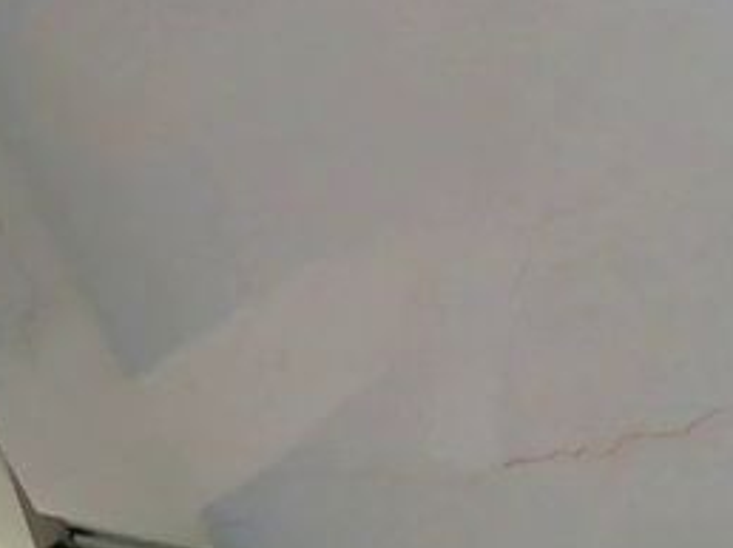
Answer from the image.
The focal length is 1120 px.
How much distance separates the camera from the point at <86, 21> (cm)? 41.7cm
What depth does the camera see the point at <714, 325> at (cm)? 26.6cm
Quick sanity check: the point at <666, 447> more than 20cm out from the camera? Reply YES or NO. YES
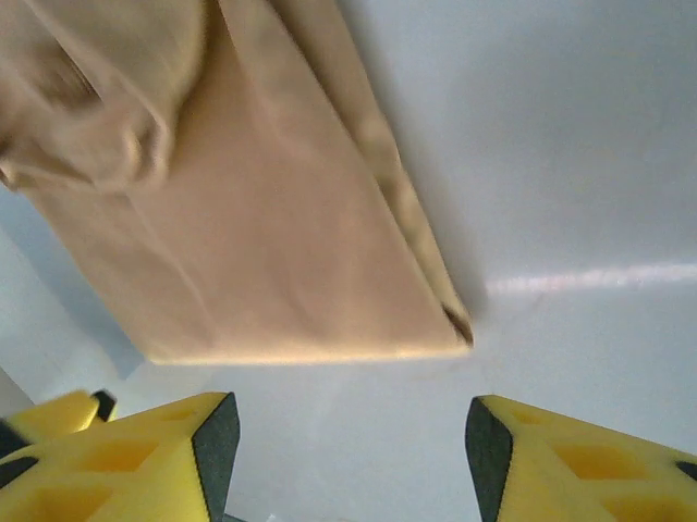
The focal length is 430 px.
How much distance separates the camera from the point at <588, 139> (cm)? 11.0cm
What depth does the camera see the point at <172, 482> at (cm)? 6.3cm
Quick sanity check: the point at <132, 396> more than 60cm out from the camera? Reply YES or NO. NO
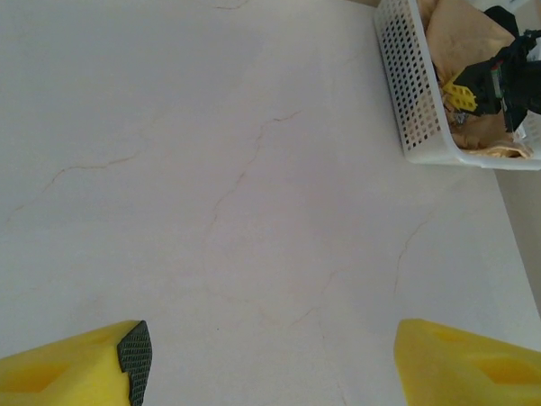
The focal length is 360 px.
How much distance separates the camera from the point at <40, 132> (cm)? 33.5cm
What depth does the camera see the point at <503, 57> at (cm)? 42.6cm
Quick sanity check: the point at <402, 295> more than 30cm out from the camera? Reply YES or NO. YES
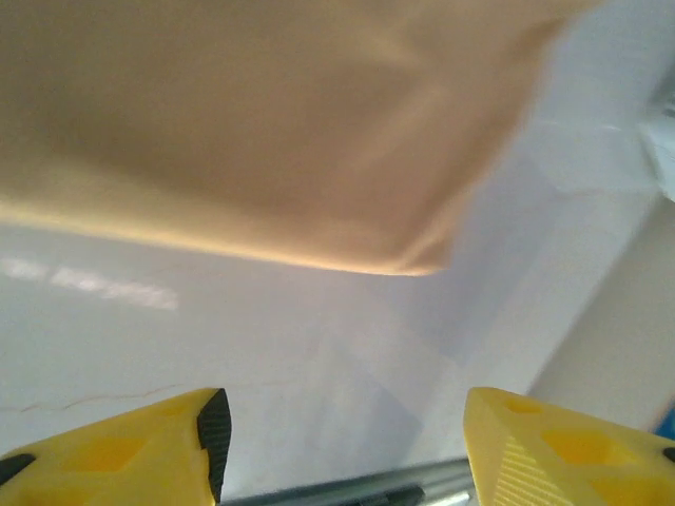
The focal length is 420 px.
How much distance separates the camera from the point at <268, 79> (cm)? 15.9cm
What depth does the camera see the point at <204, 374> at (cm)? 20.7cm
Quick sanity check: the point at <521, 419> more than 10cm out from the camera? Reply YES or NO. NO
